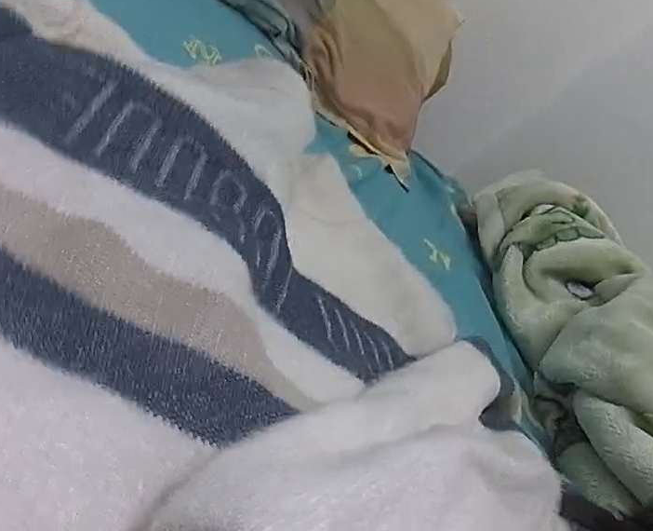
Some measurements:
Give the pixel coordinates of a pale green fleece blanket. Answer in JSON.
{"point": [626, 308]}
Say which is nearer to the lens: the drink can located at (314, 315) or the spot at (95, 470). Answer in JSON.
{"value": null}
For this image, determine the depth of the spot at (433, 129). In cm, please. Answer in JSON.
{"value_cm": 133.7}
